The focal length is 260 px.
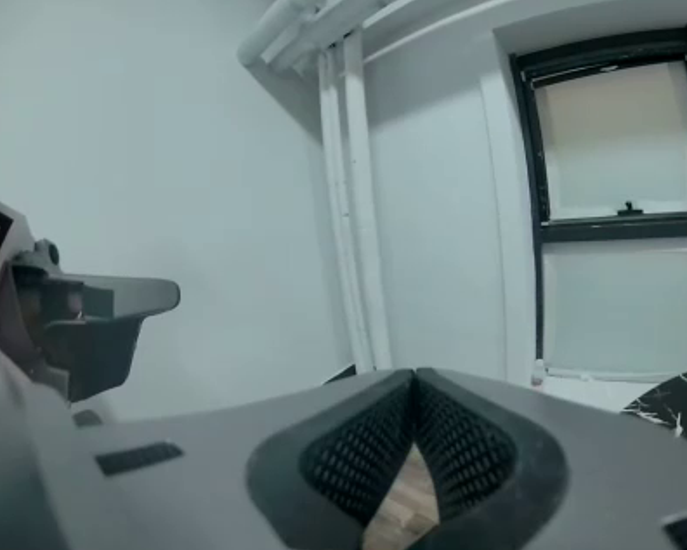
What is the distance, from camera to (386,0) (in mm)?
736

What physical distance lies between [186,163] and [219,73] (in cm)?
50.9

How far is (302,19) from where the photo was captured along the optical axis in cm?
100.6

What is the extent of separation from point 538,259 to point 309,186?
1329 mm

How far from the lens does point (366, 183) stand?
1124 millimetres

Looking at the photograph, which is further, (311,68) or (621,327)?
(311,68)

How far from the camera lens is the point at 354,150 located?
3.595ft

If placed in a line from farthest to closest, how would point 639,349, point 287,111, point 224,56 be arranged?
point 287,111
point 224,56
point 639,349

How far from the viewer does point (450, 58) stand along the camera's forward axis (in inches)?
33.48

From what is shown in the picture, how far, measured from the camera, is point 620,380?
837 mm

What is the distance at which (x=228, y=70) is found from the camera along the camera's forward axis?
1135 millimetres

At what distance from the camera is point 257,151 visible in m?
1.312

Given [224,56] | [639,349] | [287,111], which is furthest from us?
[287,111]

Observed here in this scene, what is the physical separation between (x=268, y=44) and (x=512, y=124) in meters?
1.233

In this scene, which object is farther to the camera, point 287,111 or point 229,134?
point 287,111

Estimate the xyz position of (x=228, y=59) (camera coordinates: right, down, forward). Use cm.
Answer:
(-67.0, -108.1, 112.1)

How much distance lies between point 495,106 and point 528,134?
0.267m

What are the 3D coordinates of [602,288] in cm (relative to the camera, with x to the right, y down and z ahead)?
(118.5, 10.3, 85.4)

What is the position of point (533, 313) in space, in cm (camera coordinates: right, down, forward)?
(83.1, 19.4, 97.5)

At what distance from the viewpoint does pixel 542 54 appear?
737 millimetres

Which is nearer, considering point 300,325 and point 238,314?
point 238,314

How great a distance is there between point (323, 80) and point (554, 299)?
1.642 metres

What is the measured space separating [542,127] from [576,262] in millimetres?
692
